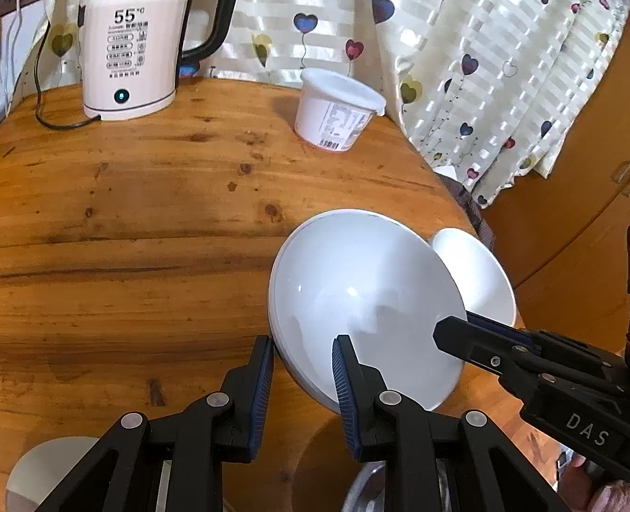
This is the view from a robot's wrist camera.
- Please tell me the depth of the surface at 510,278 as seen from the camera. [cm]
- ~87.5 centimeters
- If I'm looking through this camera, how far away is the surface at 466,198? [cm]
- ~74.9 centimeters
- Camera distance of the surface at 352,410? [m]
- ~0.075 meters
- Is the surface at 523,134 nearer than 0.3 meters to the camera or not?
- No
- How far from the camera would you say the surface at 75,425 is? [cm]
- ~10.7 centimeters
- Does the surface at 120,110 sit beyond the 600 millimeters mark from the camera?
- No
